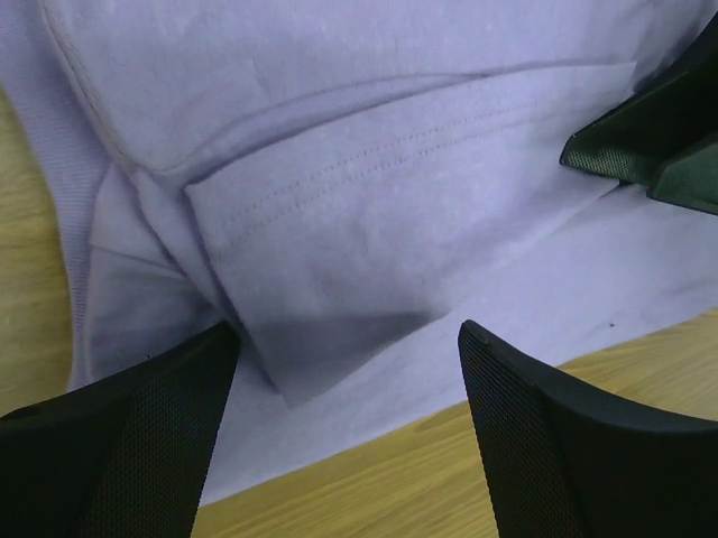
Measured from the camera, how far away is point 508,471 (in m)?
0.100

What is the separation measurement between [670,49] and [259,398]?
0.812 ft

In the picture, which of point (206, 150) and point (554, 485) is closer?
point (554, 485)

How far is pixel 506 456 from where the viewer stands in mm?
101

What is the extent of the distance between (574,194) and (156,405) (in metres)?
0.193

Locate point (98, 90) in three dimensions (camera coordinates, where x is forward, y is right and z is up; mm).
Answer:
(104, -63, 44)

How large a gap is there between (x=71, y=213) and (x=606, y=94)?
0.215 meters

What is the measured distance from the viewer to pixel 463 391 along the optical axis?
221 mm

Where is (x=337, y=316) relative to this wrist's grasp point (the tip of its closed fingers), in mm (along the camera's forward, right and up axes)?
(2, -2, 4)

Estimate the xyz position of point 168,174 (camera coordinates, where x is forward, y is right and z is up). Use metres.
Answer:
(0.116, -0.051, 0.027)

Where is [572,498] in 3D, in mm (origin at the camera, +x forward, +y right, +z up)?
(70, 34, -36)

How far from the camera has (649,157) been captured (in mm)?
207

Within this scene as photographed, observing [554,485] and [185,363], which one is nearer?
[554,485]

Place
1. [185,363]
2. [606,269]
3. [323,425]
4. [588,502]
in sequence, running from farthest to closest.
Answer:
1. [606,269]
2. [323,425]
3. [185,363]
4. [588,502]

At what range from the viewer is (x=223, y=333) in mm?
139

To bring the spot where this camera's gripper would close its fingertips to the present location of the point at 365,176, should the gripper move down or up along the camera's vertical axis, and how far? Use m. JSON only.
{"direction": "up", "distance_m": 0.051}

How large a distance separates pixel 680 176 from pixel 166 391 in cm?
17.4

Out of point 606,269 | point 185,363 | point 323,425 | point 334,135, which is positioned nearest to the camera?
point 185,363

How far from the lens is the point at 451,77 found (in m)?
0.153

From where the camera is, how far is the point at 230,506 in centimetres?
17.5

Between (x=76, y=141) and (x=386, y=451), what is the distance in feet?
0.576

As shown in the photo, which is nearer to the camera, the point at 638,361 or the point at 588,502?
the point at 588,502

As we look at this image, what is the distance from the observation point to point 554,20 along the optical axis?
16.9 centimetres

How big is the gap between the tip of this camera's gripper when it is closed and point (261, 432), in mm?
54

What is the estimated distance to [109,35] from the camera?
4.05 inches

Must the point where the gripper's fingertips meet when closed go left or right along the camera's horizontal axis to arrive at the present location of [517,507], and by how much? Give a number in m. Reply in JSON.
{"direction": "right", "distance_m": 0.040}

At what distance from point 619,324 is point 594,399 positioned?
231 mm
